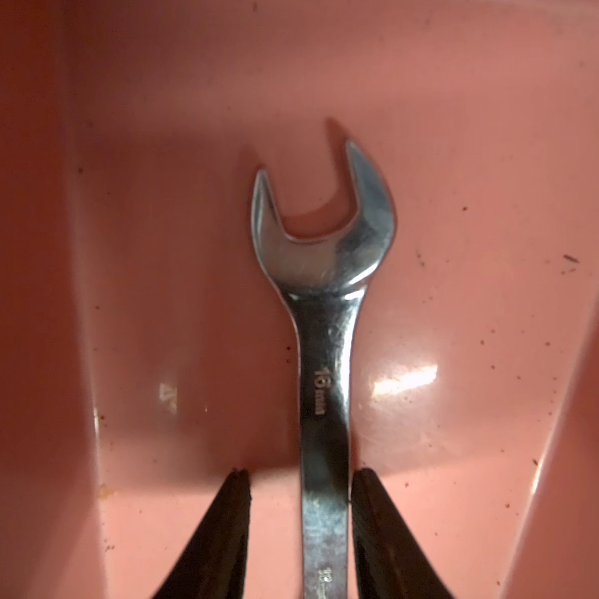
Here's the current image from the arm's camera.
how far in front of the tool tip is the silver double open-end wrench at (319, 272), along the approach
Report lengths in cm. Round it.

Approx. 1 cm.

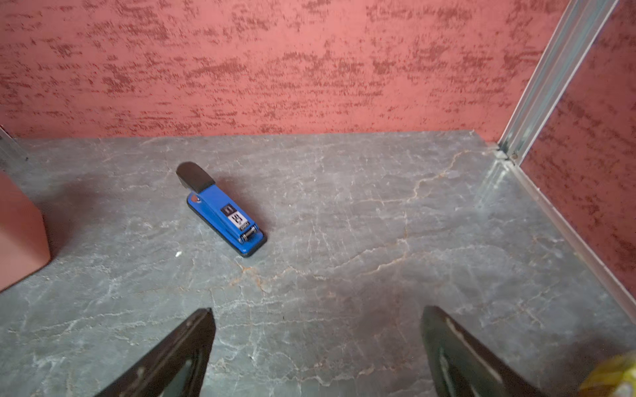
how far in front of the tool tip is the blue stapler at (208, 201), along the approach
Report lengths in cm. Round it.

Approx. 17 cm.

